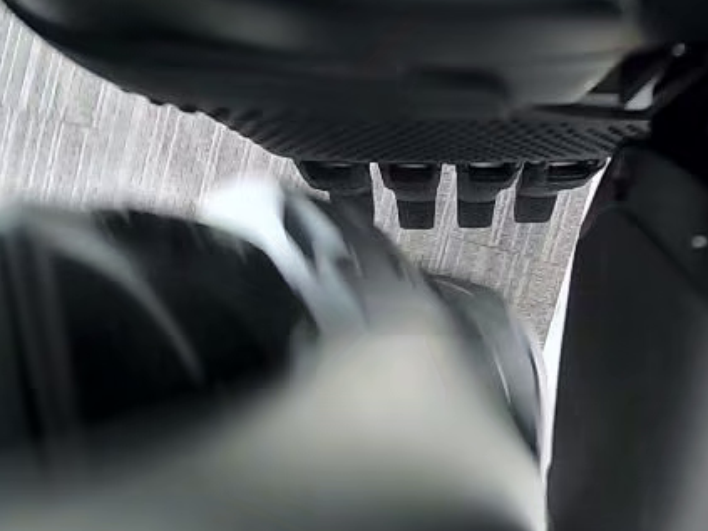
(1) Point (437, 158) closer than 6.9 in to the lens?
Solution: Yes
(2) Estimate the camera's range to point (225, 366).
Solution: Around 9.5 cm.
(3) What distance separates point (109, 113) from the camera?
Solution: Roughly 67.5 cm from the viewpoint.
